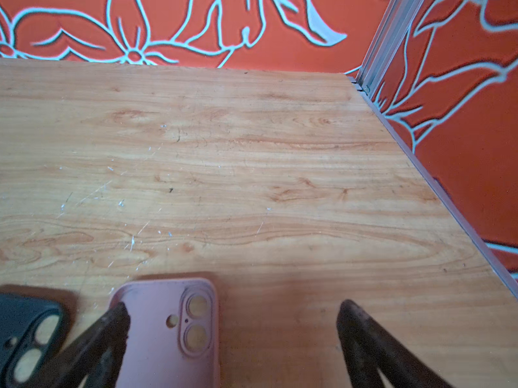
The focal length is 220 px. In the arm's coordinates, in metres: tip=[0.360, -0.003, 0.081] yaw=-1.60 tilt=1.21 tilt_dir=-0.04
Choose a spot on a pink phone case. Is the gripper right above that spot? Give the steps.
Pink phone case: at (164, 360)
Going straight down, the gripper lands at: (228, 342)
Gap right in the image ≈ -0.039 m
Gap up in the image ≈ -0.009 m
Image right, in the arm's axes = (cos(yaw), sin(yaw)) = (cos(-1.60), sin(-1.60)) = (-0.029, -1.000)
Image up, in the arm's axes = (-sin(yaw), cos(yaw)) = (1.000, -0.029)
Move = gap right * image right + gap up * image up = -0.039 * (-0.029, -1.000) + (-0.009) * (1.000, -0.029) = (-0.008, 0.039) m
Target = tip + move = (0.360, -0.003) + (-0.008, 0.039) = (0.352, 0.036) m
Length of the move = sqrt((-0.008)^2 + 0.039^2) = 0.040 m
Lined up (within 0.02 m)? 0.040 >= 0.02, so no
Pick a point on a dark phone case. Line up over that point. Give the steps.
Dark phone case: at (0, 319)
Going straight down, the gripper lands at: (228, 342)
Gap right in the image ≈ -0.148 m
Gap up in the image ≈ 0.011 m
Image right, in the arm's axes = (cos(yaw), sin(yaw)) = (cos(-1.60), sin(-1.60)) = (-0.029, -1.000)
Image up, in the arm's axes = (-sin(yaw), cos(yaw)) = (1.000, -0.029)
Move = gap right * image right + gap up * image up = -0.148 * (-0.029, -1.000) + 0.011 * (1.000, -0.029) = (0.015, 0.148) m
Target = tip + move = (0.360, -0.003) + (0.015, 0.148) = (0.375, 0.145) m
Length of the move = sqrt(0.015^2 + 0.148^2) = 0.149 m
Lined up to begin with (within 0.02 m)? 0.149 >= 0.02, so no
